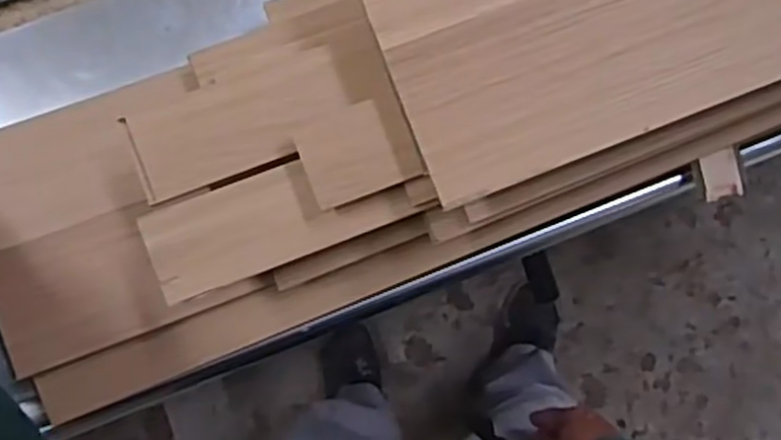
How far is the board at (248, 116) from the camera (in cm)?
45.7
